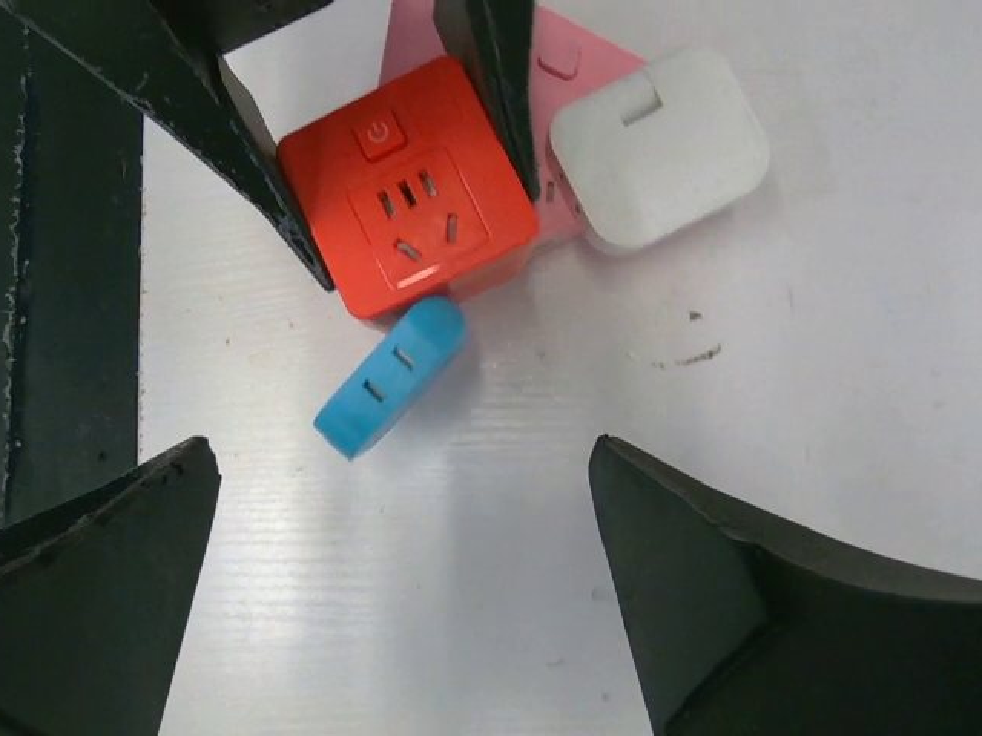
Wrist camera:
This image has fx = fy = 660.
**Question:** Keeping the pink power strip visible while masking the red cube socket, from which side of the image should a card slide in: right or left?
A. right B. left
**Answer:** B

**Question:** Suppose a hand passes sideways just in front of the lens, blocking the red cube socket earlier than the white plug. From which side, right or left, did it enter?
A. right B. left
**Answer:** B

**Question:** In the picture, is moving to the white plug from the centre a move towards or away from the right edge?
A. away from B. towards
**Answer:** B

